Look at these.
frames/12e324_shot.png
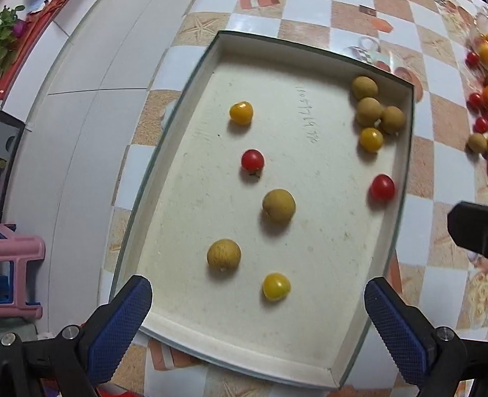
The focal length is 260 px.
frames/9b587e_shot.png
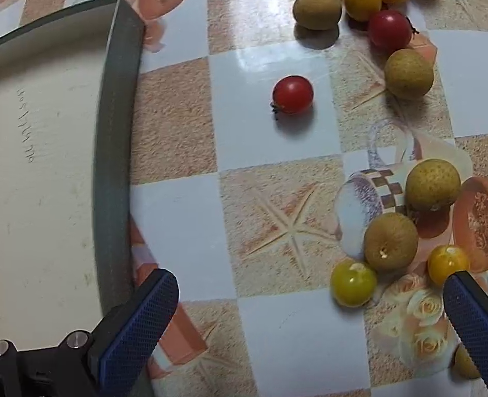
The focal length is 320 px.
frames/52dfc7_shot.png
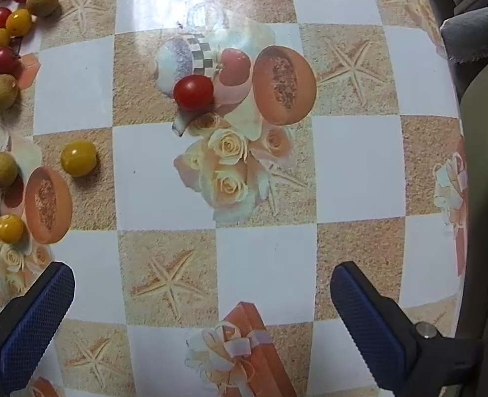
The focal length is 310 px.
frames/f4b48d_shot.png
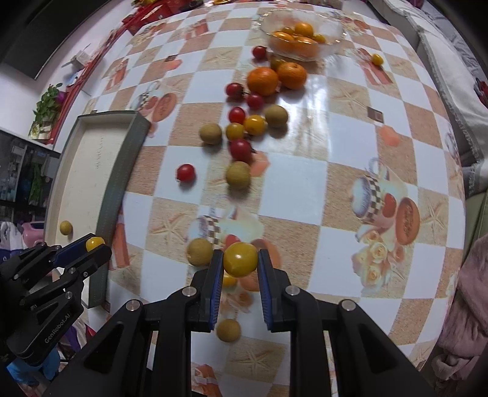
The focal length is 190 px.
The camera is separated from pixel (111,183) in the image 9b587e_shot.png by 0.155m.
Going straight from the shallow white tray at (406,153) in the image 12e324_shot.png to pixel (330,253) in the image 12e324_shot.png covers 0.113m.
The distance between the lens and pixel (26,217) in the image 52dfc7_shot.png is 0.175m.
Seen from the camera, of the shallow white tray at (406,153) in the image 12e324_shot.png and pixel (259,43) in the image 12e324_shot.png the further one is pixel (259,43) in the image 12e324_shot.png.
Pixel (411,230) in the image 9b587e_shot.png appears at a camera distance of 0.125m.
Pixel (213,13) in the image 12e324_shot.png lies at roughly 0.271m from the camera.
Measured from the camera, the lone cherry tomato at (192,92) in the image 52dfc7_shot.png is 0.164m away.
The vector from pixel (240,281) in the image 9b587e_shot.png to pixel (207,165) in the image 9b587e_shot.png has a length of 0.062m.
